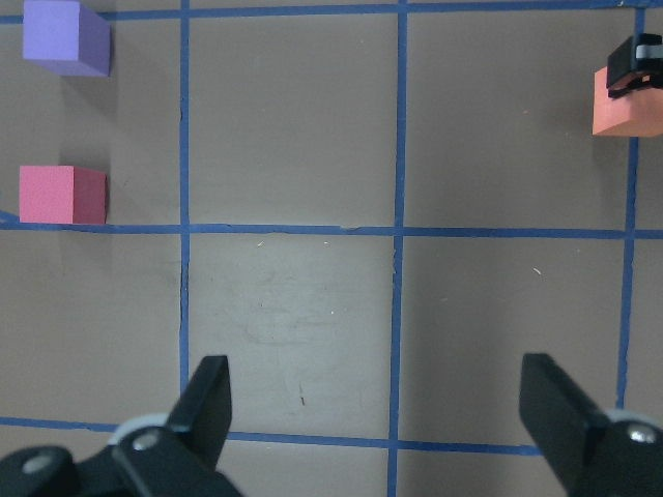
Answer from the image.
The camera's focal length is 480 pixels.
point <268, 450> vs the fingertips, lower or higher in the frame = lower
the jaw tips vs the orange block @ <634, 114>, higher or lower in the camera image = lower
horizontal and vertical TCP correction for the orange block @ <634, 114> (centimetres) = right by 23.6 / up by 9.7
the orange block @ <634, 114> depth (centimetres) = 41.7
